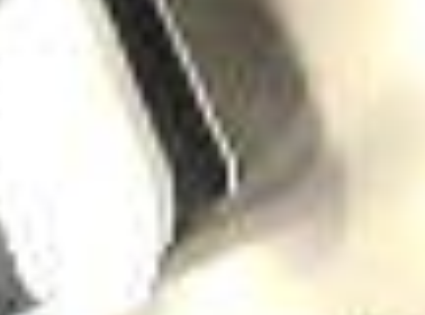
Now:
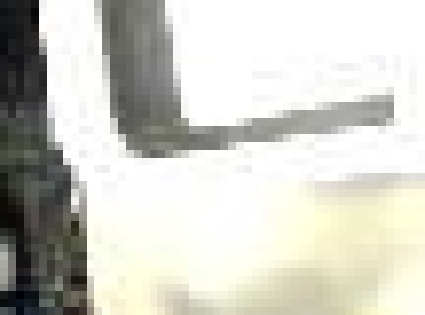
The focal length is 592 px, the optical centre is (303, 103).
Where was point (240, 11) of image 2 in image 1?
[36, 201]
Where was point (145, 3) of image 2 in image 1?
out of view
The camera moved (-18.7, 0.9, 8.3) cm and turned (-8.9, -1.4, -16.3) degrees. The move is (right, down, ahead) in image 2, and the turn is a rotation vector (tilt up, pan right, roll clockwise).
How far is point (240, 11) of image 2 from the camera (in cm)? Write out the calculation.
In image 1: (36, 201)
Lens distortion: too large to triangulate
Depth by eye ≈ 43.1 cm
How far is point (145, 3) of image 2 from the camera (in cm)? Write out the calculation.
In image 1: out of view, so can't triangulate
Depth by eye ≈ 46.5 cm
